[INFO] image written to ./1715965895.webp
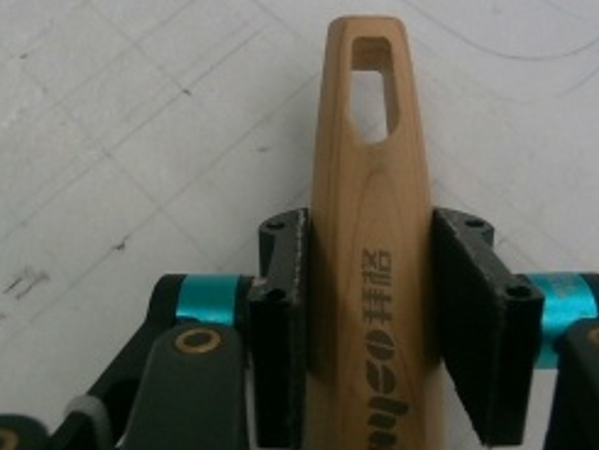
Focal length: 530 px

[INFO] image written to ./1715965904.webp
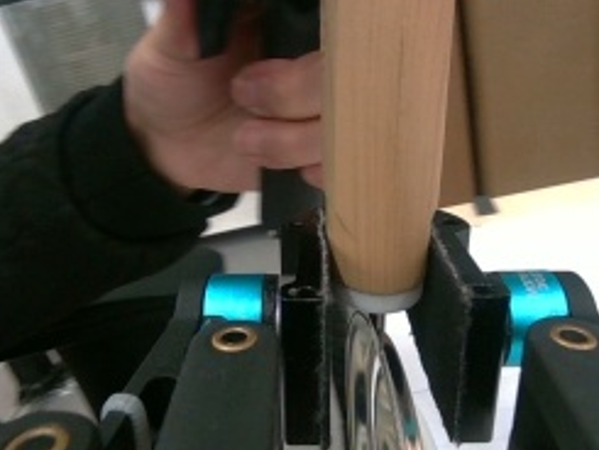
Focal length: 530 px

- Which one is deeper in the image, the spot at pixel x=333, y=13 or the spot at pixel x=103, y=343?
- the spot at pixel x=103, y=343
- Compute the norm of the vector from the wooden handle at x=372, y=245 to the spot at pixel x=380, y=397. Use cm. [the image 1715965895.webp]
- 2.2 cm
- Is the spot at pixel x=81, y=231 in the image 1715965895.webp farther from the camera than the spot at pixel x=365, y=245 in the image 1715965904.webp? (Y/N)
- Y
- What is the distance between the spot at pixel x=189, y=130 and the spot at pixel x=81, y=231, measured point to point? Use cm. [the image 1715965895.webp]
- 3.3 cm
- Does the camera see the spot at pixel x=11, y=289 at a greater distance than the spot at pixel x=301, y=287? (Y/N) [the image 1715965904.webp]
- Y
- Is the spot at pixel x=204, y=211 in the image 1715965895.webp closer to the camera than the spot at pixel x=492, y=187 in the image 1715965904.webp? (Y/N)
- Y
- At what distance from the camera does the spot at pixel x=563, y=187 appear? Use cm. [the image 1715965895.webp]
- 11.8 cm
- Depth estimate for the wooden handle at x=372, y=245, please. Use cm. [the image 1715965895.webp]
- 8.1 cm
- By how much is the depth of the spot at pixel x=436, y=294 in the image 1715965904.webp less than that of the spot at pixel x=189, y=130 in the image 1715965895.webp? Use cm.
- 3.4 cm
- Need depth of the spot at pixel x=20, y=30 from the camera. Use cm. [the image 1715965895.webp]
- 13.7 cm
